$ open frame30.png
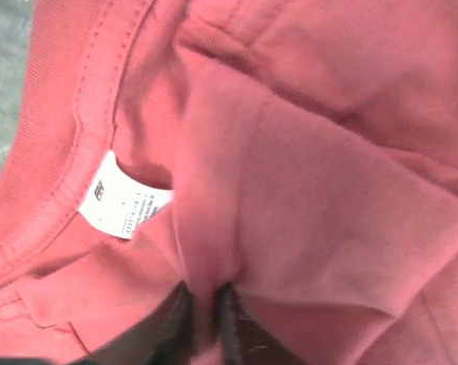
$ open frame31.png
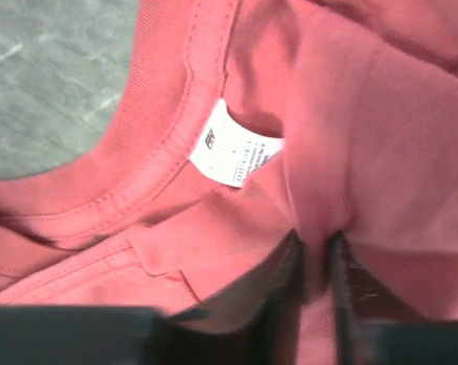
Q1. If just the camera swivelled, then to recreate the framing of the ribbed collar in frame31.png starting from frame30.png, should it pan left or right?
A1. left

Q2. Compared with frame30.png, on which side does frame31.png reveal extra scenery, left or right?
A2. left

